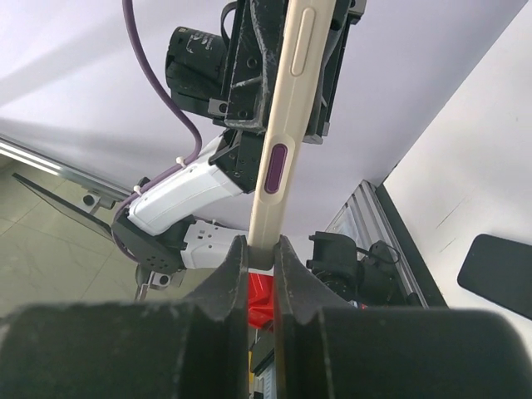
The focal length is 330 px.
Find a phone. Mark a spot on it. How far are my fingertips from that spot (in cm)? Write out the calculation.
Where the fingertips would meet: pixel (264, 242), depth ≈ 14.9 cm
Phone: pixel (495, 272), depth ≈ 35.8 cm
Forward = object depth − fingertip depth = 35.8 − 14.9 = 20.9 cm
Right of the fingertips ≈ 25.6 cm
Down from the fingertips ≈ 5.9 cm
Straight-line distance = √(forward² + right² + down²) = √(20.9² + 25.6² + 5.9²) = 33.6 cm
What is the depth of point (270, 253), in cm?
12.8
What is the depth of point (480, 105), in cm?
50.3
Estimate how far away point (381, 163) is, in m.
0.743
